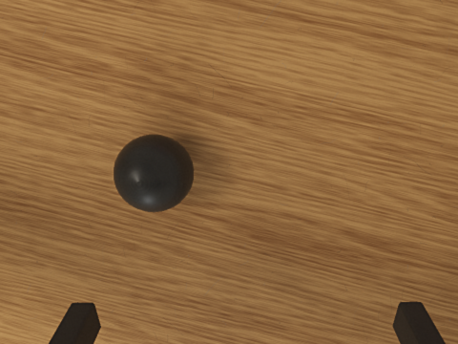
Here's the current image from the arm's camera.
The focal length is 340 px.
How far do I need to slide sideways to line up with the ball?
About 0.042 metres left, I think.
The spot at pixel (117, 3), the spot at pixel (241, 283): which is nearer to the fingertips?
The spot at pixel (241, 283) is nearer.
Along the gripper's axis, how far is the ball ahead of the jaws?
Close to 0.054 metres.
